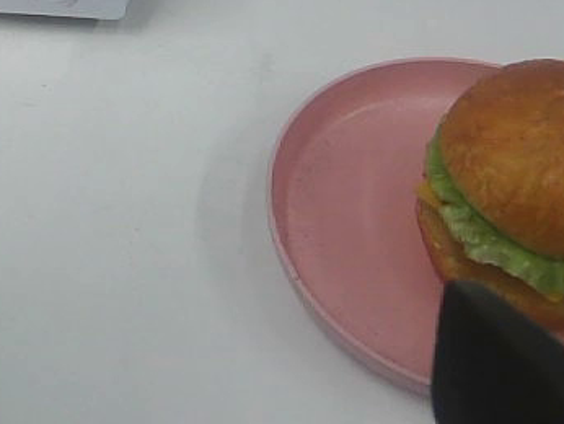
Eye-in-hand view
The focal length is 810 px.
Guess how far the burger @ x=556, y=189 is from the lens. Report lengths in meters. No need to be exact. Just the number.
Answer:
0.32
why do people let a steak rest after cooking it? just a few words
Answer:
so it stays juicy
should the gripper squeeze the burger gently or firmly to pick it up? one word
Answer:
gently
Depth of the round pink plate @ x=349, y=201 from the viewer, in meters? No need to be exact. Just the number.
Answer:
0.43
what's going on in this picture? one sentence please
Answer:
a burger with lettuce sits on a round pink plate on a white surface, with a dark gripper finger poking in at the lower right.
